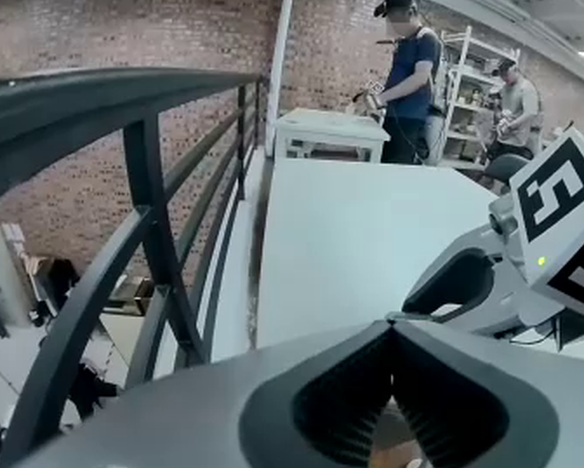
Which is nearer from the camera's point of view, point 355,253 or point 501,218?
point 501,218

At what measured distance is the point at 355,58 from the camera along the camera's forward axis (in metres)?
2.915

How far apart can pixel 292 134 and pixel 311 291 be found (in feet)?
3.699

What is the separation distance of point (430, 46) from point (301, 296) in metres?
1.549

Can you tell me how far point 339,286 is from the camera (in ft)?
1.086

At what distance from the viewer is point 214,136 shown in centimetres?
95.6

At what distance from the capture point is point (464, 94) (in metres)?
2.765

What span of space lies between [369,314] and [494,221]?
0.185 metres

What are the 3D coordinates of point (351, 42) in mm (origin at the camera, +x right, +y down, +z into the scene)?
(603, -2446, 2816)

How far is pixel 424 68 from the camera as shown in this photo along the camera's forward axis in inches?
45.30

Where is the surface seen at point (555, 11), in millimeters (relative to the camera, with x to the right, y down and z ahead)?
(3506, -3292, 1664)

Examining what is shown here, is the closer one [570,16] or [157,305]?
[157,305]

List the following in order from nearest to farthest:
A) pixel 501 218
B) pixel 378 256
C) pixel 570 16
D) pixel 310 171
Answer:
pixel 501 218, pixel 378 256, pixel 310 171, pixel 570 16

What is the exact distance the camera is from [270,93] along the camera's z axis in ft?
9.988

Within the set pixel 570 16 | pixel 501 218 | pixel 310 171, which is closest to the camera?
pixel 501 218

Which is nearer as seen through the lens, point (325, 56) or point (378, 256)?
point (378, 256)

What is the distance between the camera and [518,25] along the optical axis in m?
2.287

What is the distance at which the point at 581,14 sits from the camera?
4.315ft

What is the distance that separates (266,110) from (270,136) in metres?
0.334

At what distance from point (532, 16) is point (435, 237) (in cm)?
498.2

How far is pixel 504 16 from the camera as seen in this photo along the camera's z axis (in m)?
2.254

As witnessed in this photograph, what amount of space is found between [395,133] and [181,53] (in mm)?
2901

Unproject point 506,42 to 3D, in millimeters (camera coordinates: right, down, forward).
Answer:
(3194, -3117, 2553)
